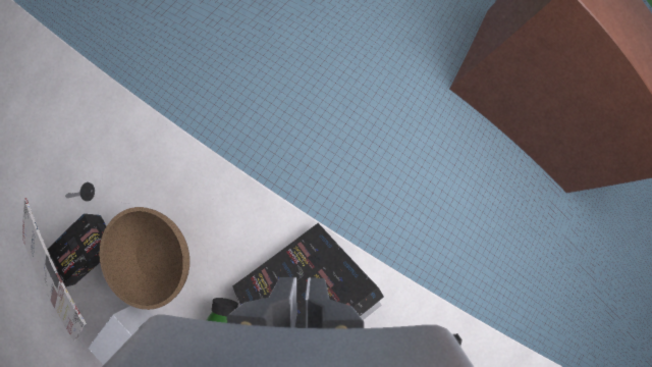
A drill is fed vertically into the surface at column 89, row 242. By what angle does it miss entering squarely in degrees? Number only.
0
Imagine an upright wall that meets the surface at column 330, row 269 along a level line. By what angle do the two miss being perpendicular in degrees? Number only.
51
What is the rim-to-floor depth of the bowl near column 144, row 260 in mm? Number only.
50
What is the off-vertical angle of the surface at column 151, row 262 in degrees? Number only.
90
